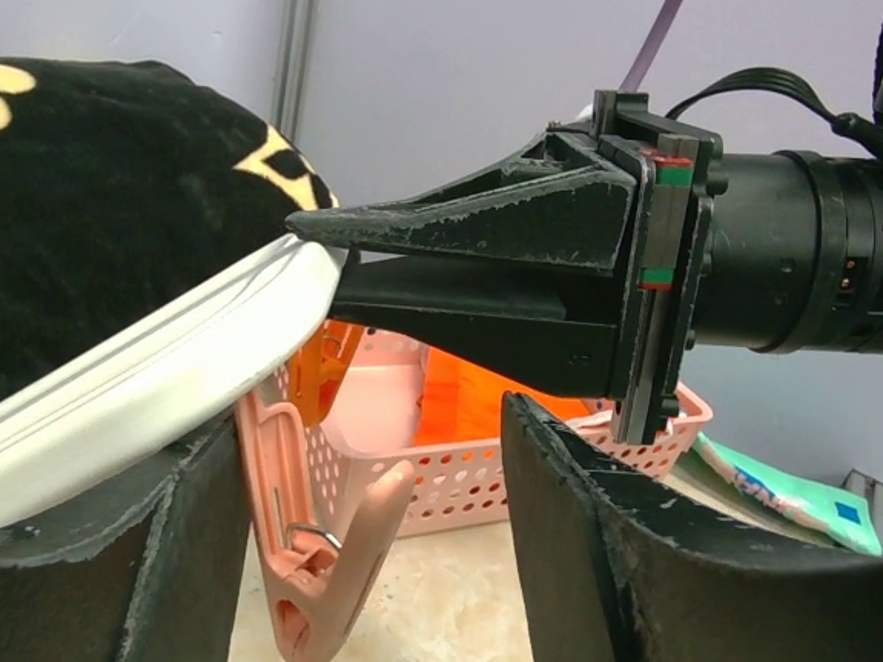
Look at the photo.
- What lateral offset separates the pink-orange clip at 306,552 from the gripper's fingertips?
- 1.7cm left.
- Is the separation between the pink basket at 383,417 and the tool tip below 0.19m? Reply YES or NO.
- NO.
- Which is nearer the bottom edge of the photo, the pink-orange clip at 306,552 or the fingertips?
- The pink-orange clip at 306,552.
